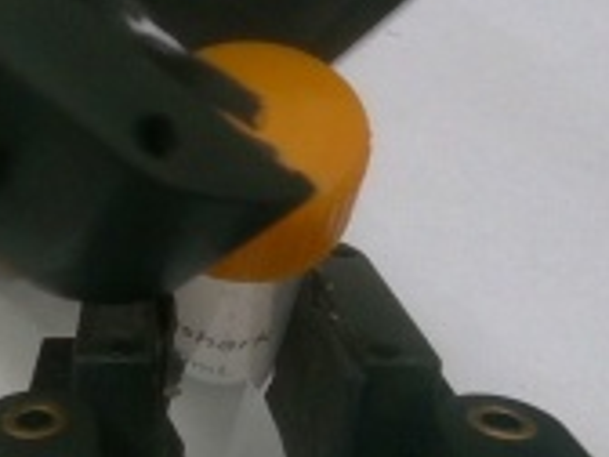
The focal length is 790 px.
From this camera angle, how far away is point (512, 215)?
0.27 meters

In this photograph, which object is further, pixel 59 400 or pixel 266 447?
pixel 266 447

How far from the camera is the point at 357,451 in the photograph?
0.08 m

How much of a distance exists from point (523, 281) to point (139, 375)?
0.20 m

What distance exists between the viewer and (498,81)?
31.1 centimetres

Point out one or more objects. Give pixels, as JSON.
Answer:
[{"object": "tube", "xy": [230, 342]}]

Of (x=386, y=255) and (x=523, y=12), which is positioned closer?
(x=386, y=255)

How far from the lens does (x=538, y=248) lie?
0.27 meters

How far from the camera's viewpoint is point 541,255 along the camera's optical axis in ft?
0.88

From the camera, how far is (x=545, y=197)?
0.28m

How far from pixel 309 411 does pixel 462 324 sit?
0.17 meters

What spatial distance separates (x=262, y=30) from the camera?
3.46 inches

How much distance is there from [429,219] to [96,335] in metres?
0.20

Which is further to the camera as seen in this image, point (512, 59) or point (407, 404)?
point (512, 59)

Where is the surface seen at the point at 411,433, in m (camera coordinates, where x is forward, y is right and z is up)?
(0.078, 0.010, -0.020)

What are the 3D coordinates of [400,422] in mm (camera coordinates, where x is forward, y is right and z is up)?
(78, 9, -19)

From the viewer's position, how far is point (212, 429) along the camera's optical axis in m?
0.21

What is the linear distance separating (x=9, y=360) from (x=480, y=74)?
201mm
